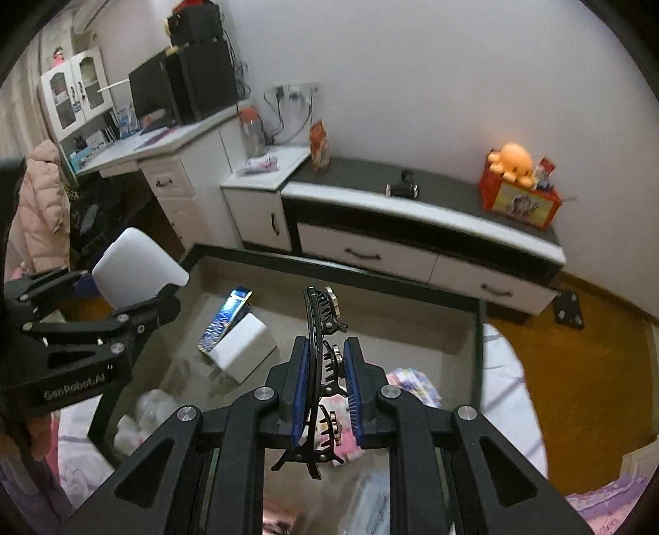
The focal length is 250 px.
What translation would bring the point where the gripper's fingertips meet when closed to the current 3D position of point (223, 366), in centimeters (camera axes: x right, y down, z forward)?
(-7.6, 2.6, 4.1)

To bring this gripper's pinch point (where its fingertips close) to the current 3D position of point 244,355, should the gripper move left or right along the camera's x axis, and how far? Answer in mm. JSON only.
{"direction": "left", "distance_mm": 63}

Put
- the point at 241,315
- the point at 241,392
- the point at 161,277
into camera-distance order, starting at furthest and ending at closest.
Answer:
the point at 241,315 > the point at 241,392 > the point at 161,277

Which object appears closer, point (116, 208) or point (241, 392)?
point (241, 392)

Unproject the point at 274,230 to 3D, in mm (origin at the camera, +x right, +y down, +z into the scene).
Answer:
(-225, -230, 1102)

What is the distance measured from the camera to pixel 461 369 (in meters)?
0.176

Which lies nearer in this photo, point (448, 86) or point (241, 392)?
point (241, 392)

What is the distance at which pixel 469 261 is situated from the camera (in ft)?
2.736

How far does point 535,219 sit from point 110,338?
1170mm

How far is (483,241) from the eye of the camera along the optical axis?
0.766m

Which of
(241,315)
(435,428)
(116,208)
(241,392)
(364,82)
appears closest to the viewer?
(435,428)

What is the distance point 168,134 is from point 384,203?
938 millimetres

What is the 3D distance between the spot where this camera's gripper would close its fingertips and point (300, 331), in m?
0.102

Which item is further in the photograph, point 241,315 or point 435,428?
point 241,315

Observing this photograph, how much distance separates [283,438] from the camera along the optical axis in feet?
0.200

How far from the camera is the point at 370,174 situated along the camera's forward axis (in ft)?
3.224

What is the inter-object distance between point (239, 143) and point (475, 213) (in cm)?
106.4

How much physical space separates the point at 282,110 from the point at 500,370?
4.113ft

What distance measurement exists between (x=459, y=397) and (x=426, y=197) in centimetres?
86.2

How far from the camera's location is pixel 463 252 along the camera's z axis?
835mm

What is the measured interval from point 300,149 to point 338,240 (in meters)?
0.509

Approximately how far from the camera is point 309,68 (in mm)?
797

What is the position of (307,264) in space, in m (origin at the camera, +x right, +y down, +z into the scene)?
(-0.014, -0.015, 0.212)

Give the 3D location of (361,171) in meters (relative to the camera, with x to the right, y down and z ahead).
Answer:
(0.158, -0.470, 1.002)

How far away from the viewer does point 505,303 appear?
2.932ft

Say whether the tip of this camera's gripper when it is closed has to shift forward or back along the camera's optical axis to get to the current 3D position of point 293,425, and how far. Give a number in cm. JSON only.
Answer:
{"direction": "back", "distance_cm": 6.5}

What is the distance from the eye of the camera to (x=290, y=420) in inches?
2.60
